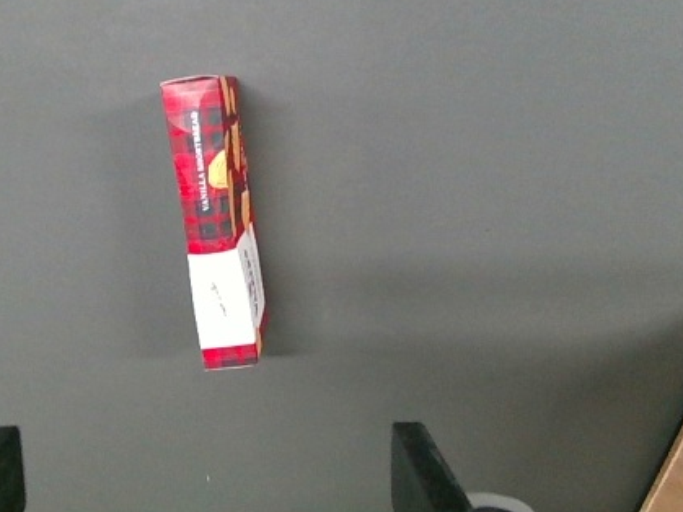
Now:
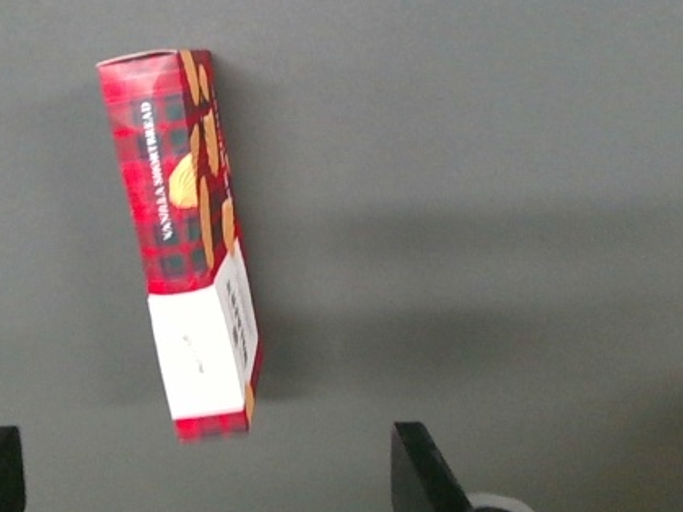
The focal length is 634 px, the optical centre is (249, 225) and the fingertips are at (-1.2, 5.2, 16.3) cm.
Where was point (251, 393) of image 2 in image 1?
[260, 337]
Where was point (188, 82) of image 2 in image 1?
[224, 99]
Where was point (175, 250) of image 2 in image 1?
[210, 219]
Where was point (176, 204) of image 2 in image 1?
[213, 185]
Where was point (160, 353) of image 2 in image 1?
[194, 297]
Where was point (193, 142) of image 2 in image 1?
[225, 142]
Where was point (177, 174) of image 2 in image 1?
[214, 164]
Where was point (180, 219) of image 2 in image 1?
[215, 196]
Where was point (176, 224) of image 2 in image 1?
[212, 200]
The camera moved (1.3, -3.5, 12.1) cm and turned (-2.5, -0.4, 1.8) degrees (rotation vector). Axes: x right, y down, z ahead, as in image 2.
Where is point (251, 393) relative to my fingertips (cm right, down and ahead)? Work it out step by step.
In image 1: (260, 337)
Lens distortion: small
With the camera's turn undone = (260, 337) rotated by (2.5, 0.4, -1.8) degrees = (267, 308)
Parallax in y = 308 − 393 = -85 px
Pixels from centre = 308 − 225 = 83 px
Depth = (focal length × move down − pixels from centre × move ahead) / parallax = (634 × (-3.5) − 83 × 12.1) / (-85) = (-2219 − 1004.3) / (-85) = -3223.3 / (-85) = 37.9 cm
Right of the camera = (x − centre x) × depth / focal length = (251 − 249) × 37.9 / 634 = 0.1 cm
Down from the camera = (y − centre y) × depth / focal length = (393 − 225) × 37.9 / 634 = 10.0 cm
Offset = (right, down, depth) − fingertips = (0.1, 10.0, 37.9) − (-1.2, 5.2, 16.3) = (1.3, 4.8, 21.6) cm
Would the fingertips close on that exact spot? no
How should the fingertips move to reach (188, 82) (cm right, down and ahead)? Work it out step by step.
In image 1: (224, 99)
Lens distortion: small
With the camera's turn undone = (224, 99) rotated by (2.5, 0.4, -1.8) degrees = (224, 71)
Parallax in x = 224 − 188 = 36 px
Pixels from centre = 224 − 249 = -25 px
Depth = (focal length × move right − pixels from centre × move ahead) / parallax = (634 × 1.3 − (-25) × 12.1) / 36 = (824.2 − (-302.5)) / 36 = 1126.7 / 36 = 31.3 cm
Right of the camera = (x − centre x) × depth / focal length = (188 − 249) × 31.3 / 634 = -3.0 cm
Down from the camera = (y − centre y) × depth / focal length = (82 − 225) × 31.3 / 634 = -7.1 cm
Offset = (right, down, depth) − fingertips = (-3.0, -7.1, 31.3) − (-1.2, 5.2, 16.3) = (-1.8, -12.3, 15.0) cm
Would the fingertips close on that exact spot? no
